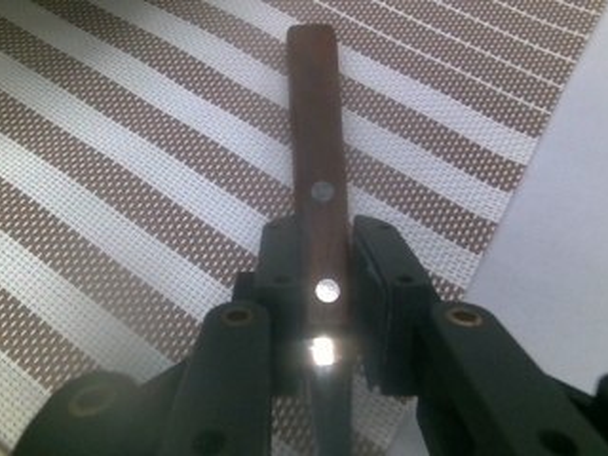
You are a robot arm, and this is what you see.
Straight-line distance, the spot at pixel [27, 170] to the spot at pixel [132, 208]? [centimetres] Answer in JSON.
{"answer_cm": 3.5}
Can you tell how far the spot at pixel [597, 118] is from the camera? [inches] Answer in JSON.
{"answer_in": 5.3}
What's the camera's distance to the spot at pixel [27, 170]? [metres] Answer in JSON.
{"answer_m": 0.118}
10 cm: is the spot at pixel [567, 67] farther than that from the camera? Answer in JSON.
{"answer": true}
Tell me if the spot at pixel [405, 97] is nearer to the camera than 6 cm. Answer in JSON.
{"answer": false}
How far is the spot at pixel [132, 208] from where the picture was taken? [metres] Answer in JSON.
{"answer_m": 0.115}
